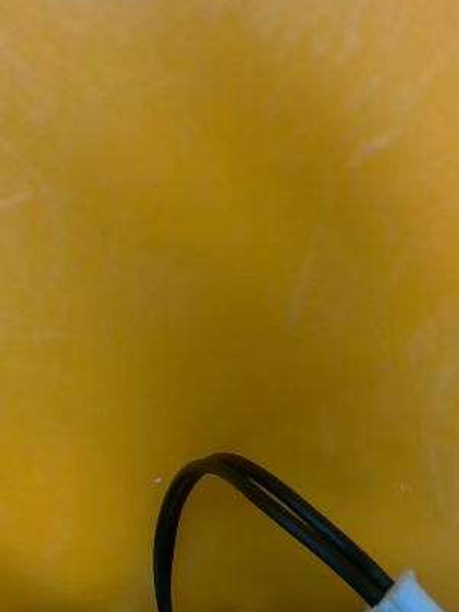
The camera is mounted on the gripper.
### Give me the depth of the surface at 110,565. Use mm.
I'd estimate 89 mm.

### how far away is the surface at 270,234 from the camera in this shot
Use mm.
Roughly 75 mm.

### How far off is the surface at 73,246 from whoever took this picture? Use mm.
Roughly 75 mm from the viewpoint.

